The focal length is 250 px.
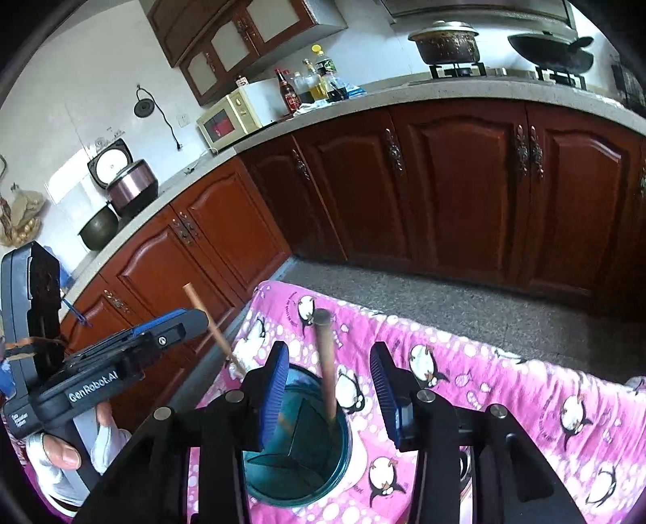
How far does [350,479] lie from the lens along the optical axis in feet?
0.728

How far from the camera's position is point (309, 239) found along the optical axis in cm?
129.2

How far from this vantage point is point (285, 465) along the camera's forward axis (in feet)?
0.594

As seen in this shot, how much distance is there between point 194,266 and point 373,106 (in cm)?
96.5

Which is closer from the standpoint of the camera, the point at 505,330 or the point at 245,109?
the point at 505,330

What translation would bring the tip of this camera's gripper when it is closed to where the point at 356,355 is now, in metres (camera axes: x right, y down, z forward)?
(0.039, 0.051, 0.178)

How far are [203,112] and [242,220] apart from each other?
3.282ft

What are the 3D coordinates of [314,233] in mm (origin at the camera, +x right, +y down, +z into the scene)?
(-54, -264, 1227)

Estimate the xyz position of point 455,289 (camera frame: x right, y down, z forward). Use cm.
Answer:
(56.3, 1.2, 97.9)

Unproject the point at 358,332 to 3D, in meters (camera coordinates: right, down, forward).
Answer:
(0.042, 0.059, 0.312)

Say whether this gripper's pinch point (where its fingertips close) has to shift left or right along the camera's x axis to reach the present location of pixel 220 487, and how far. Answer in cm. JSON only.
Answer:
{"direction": "left", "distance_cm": 2.7}

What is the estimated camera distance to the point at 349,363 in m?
0.312

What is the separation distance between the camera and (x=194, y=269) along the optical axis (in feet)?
3.366

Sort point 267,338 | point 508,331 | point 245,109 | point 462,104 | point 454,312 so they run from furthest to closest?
point 245,109 > point 454,312 > point 508,331 > point 462,104 > point 267,338

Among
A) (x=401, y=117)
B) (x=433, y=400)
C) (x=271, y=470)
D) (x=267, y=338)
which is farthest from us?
(x=401, y=117)

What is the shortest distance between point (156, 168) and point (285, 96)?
904 millimetres

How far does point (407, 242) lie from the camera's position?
941 mm

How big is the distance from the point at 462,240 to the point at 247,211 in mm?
994

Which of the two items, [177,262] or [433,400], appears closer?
[433,400]

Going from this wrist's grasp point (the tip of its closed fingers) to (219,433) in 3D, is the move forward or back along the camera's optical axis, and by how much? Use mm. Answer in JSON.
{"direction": "back", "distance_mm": 70}

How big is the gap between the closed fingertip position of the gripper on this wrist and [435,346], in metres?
0.172

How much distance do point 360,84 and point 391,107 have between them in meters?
0.671

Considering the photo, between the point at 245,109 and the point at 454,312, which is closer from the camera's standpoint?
the point at 454,312

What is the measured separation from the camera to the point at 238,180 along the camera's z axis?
1.103 metres

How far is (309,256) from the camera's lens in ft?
4.640

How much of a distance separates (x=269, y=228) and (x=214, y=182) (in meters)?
0.408

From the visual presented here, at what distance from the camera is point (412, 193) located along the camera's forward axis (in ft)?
2.502
